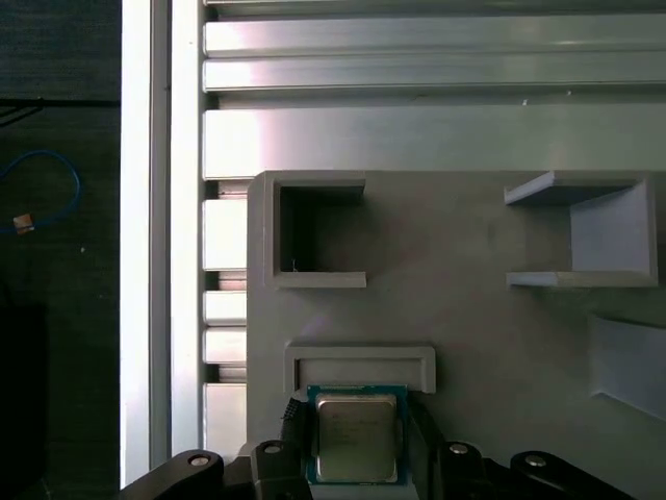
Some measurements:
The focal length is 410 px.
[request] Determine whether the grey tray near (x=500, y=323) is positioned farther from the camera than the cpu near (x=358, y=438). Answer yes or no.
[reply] Yes.
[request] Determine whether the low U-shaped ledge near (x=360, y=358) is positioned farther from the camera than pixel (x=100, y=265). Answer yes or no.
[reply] No.
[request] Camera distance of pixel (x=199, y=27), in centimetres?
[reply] 18.2 centimetres.
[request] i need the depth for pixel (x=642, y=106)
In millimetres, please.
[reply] 177 millimetres.
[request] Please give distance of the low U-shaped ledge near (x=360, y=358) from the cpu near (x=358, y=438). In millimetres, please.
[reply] 29 millimetres.
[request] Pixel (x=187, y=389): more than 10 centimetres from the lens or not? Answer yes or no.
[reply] Yes.
